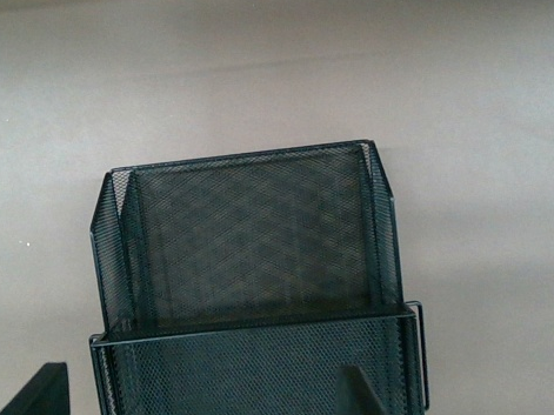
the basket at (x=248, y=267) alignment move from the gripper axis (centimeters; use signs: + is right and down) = [2.6, 3.8]
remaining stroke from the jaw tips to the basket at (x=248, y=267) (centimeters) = 32.3
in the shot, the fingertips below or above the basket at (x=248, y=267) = below
